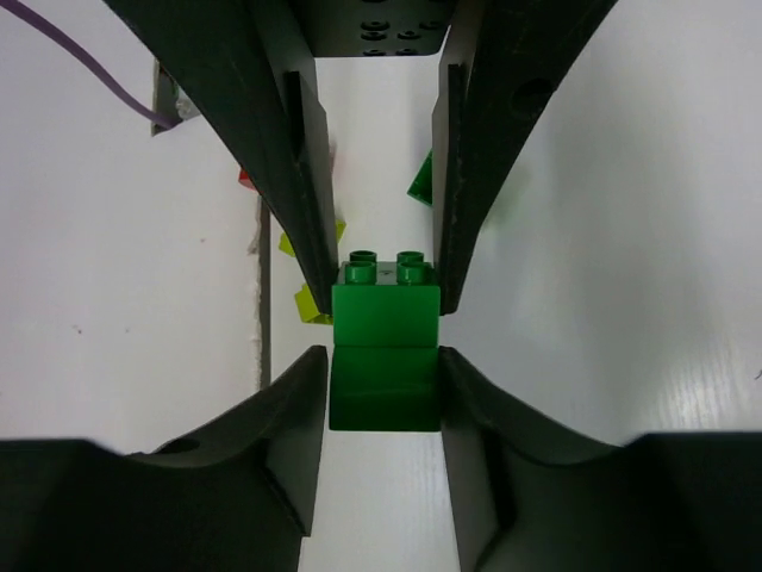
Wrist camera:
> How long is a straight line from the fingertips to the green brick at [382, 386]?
About 1.5 centimeters
